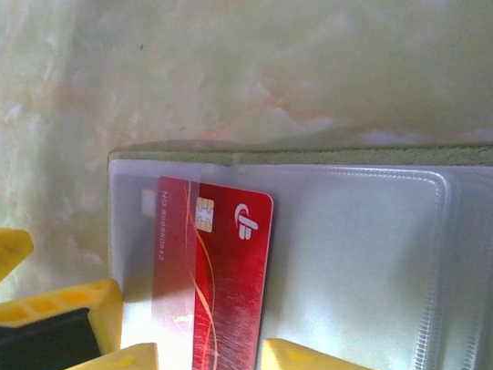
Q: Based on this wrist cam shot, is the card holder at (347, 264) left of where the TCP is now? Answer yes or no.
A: No.
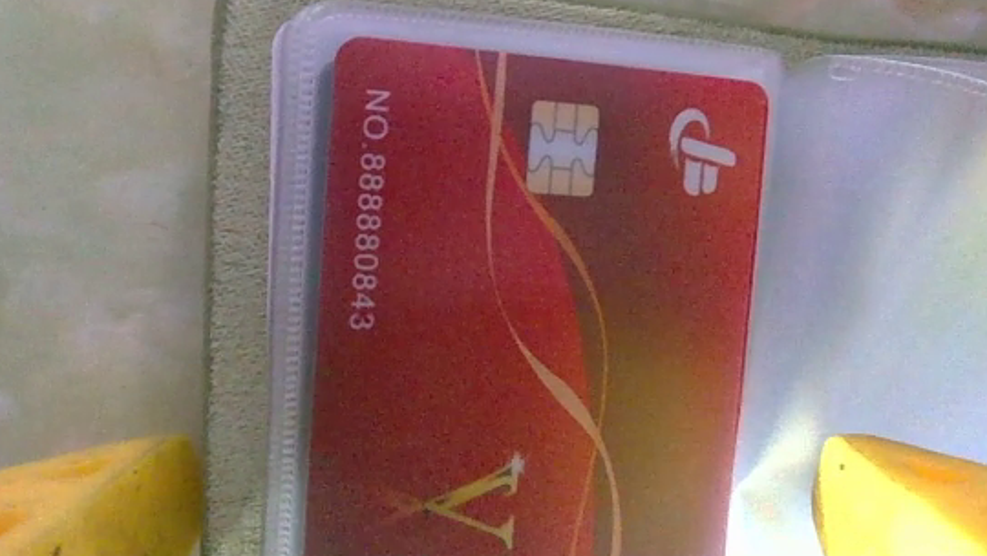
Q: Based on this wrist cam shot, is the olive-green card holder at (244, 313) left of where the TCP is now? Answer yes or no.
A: Yes.
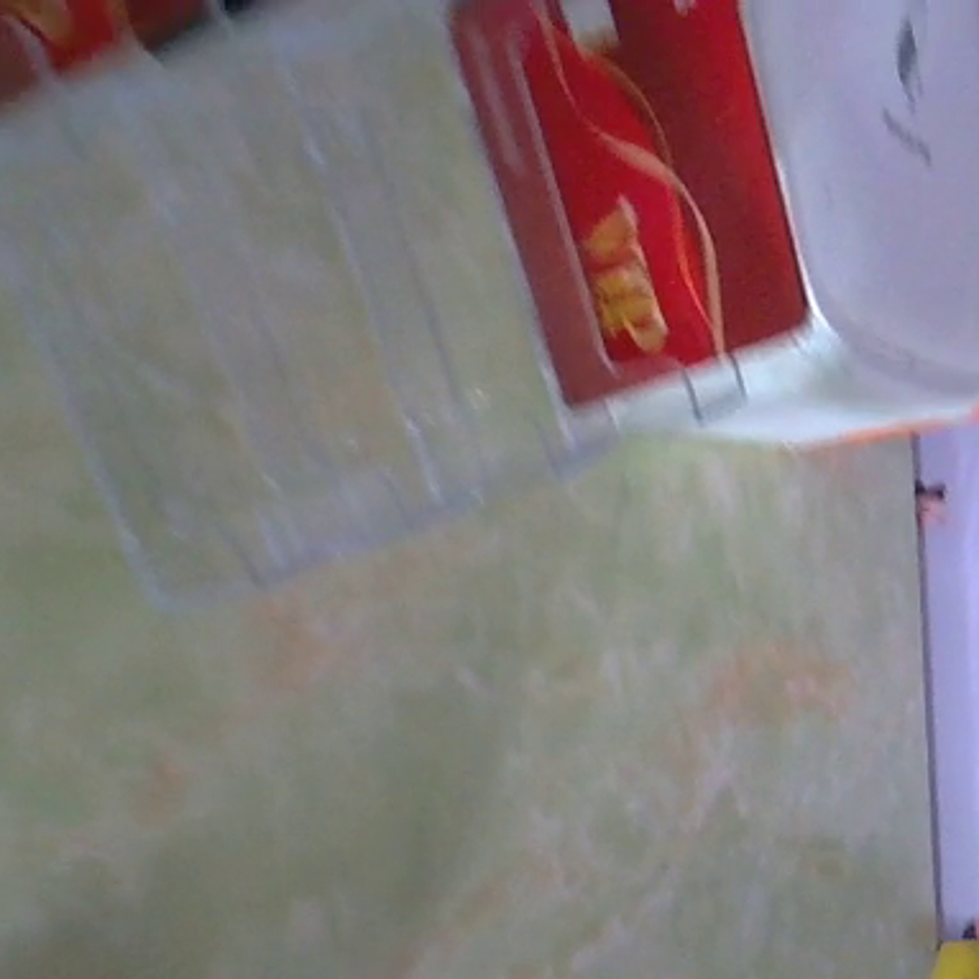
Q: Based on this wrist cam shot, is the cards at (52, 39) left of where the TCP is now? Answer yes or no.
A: Yes.
